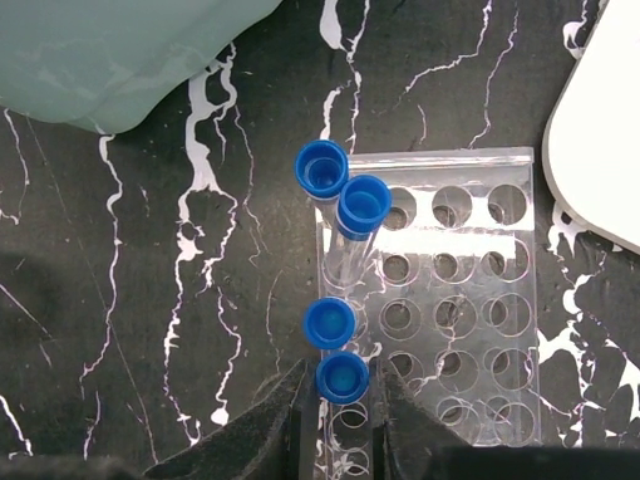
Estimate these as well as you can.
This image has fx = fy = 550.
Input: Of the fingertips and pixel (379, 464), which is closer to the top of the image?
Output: the fingertips
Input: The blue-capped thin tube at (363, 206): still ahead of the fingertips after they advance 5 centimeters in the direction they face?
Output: no
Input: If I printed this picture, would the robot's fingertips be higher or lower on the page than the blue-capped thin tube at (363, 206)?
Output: lower
